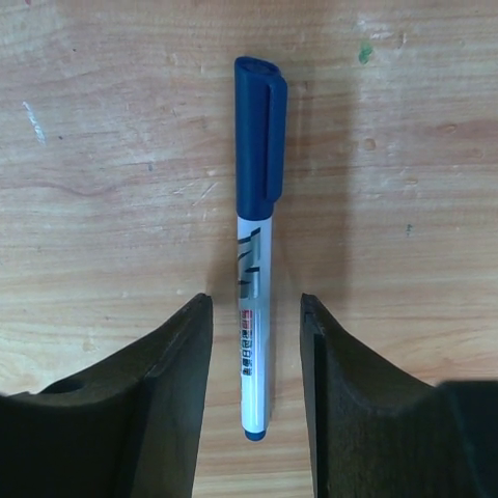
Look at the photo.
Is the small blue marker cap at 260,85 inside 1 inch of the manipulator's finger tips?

no

